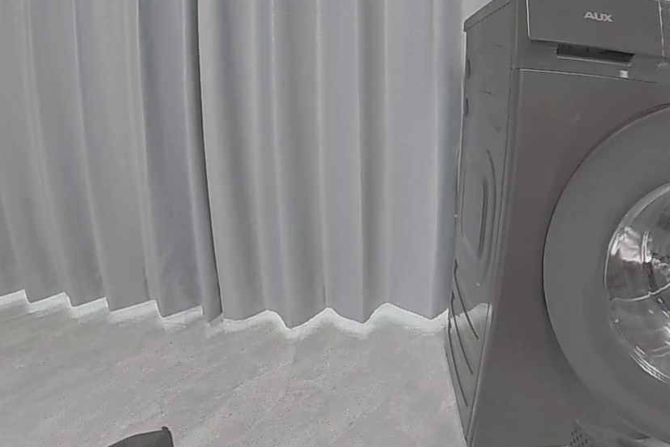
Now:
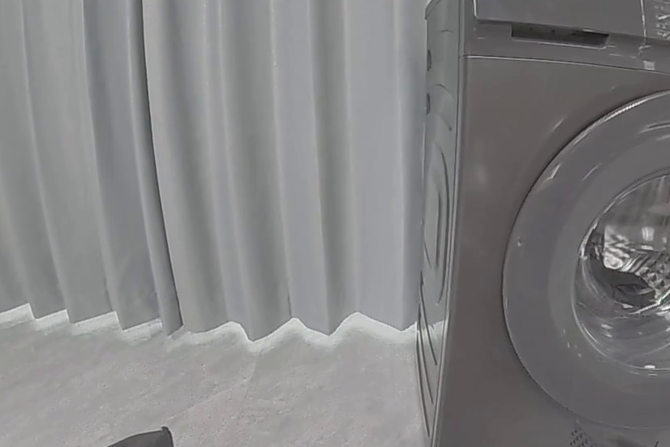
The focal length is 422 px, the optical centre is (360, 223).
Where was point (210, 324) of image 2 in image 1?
[248, 313]
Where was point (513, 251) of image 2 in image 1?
[554, 233]
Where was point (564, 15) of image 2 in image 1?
[599, 37]
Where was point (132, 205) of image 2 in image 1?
[178, 197]
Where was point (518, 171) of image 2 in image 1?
[558, 166]
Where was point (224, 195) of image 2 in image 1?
[269, 188]
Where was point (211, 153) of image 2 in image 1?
[258, 149]
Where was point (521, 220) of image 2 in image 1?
[562, 206]
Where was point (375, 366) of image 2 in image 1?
[407, 350]
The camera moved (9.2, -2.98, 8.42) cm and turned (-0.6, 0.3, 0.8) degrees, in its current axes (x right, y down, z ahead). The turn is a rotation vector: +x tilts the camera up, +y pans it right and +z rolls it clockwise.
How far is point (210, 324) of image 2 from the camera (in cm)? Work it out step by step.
In image 1: (248, 313)
Lens distortion: too large to triangulate
Depth ≈ 117.3 cm
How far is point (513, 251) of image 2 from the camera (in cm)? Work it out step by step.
In image 1: (554, 233)
Lens distortion: too large to triangulate
Depth ≈ 49.7 cm
